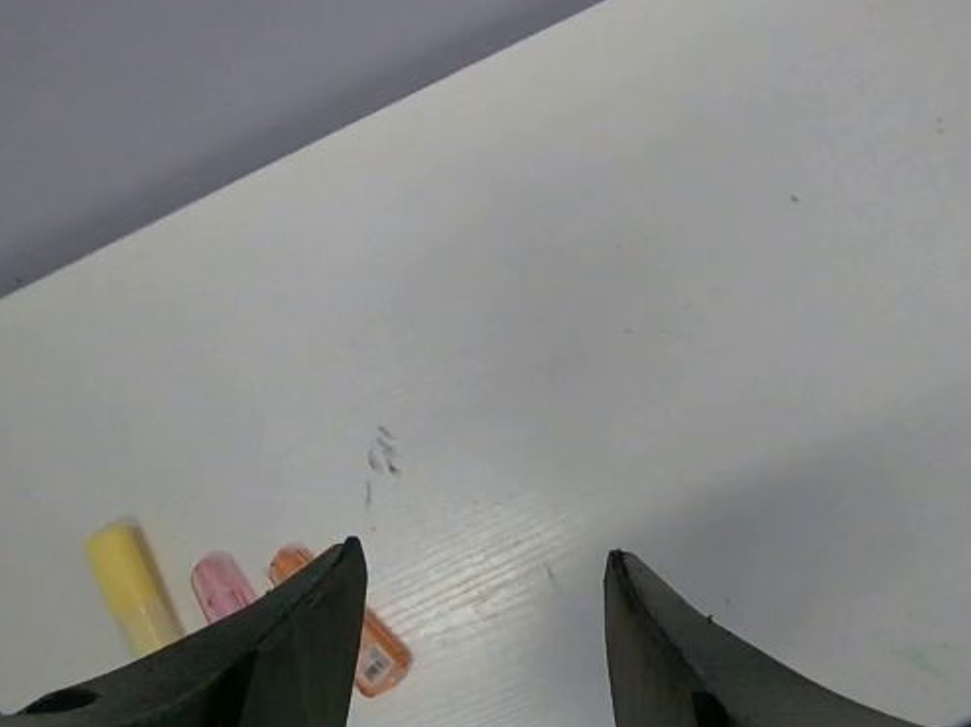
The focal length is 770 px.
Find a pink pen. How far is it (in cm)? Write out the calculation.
Position in the image: (217, 582)
Edges: (195, 596), (241, 573)
Size in the image = √((241 − 195)² + (596 − 573)²) = 51 px
Actual size ≈ 2.5 cm
Depth = focal length × actual size / size in the image = 770 × 2.5 / 51 = 37.7 cm
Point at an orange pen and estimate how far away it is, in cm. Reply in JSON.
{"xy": [385, 660], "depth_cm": 38.0}
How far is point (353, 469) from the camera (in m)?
0.394
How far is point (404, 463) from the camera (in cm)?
39.2
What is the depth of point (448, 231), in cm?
40.5
